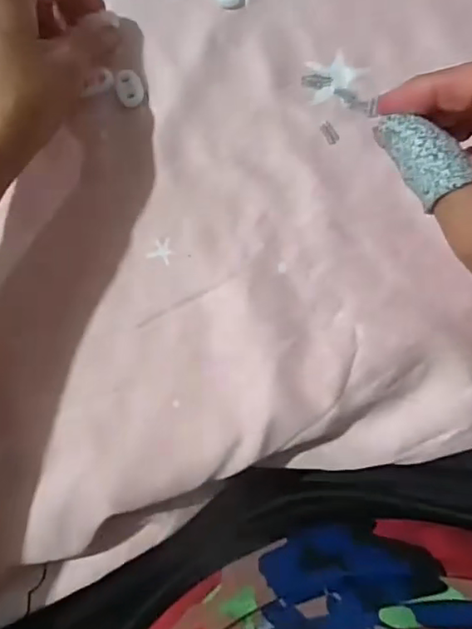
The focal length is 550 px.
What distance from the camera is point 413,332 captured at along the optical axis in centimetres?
29.3

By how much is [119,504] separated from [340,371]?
13.0cm

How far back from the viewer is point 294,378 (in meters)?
0.290

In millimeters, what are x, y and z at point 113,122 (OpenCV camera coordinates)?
(-70, -109, 297)

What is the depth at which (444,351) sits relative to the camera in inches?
11.83

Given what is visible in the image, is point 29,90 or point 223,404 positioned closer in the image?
point 29,90

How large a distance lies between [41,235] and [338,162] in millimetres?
170

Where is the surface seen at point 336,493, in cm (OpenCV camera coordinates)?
(5.4, 9.5, 32.5)

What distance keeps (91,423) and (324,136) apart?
19.8cm

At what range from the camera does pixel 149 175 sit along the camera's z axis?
0.981ft

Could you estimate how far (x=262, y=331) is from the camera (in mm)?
292

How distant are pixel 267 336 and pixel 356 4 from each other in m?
0.199

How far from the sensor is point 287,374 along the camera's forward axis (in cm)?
29.0

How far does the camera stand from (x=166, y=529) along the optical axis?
0.321m

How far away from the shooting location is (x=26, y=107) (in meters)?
0.223

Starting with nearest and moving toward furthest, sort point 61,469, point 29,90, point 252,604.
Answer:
point 29,90 → point 252,604 → point 61,469

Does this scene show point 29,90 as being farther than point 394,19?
No

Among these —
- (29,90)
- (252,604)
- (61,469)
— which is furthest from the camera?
(61,469)

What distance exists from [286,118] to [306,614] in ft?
0.778

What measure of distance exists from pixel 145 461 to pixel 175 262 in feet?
0.338

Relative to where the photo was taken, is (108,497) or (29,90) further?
(108,497)

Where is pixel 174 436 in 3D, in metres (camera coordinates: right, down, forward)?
(-0.033, 0.061, 0.293)

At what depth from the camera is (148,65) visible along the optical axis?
29.9 cm
